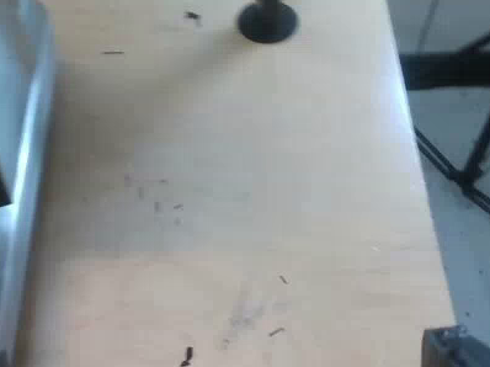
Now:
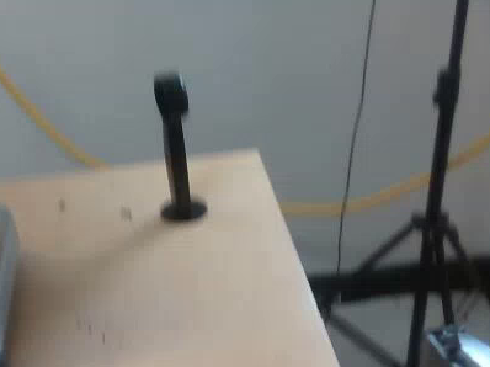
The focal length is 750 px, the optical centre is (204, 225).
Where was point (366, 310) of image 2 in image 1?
[435, 93]
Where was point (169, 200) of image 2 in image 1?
[252, 6]
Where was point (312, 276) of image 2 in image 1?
hidden
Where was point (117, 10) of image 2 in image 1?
out of view
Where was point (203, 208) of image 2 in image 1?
[294, 21]
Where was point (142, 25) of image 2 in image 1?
out of view
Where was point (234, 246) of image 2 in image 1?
[331, 89]
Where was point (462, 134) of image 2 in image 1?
out of view
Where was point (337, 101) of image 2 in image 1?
out of view
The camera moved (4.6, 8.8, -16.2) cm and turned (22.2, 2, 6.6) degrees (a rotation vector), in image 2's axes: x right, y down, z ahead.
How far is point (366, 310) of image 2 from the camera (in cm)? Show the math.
Match in image 1: (435, 93)
Lens distortion: small
Corrected for the turn = (435, 93) rotated by (-22.2, -2, -6.6) degrees = (407, 362)
Disparity in y = 362 - 310 = 52 px
Pixels from centre = 362 - 225 = 137 px
Depth = (focal length * move down - pixels from centre * move ahead) / disparity = (750 * 8.8 - 137 * (-16.2)) / 52 = (6600 - (-2219.4)) / 52 = 8819.4 / 52 = 169.6 cm
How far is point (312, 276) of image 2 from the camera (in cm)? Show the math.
Match in image 1: hidden, so can't triangulate
Depth ~ 162.5 cm
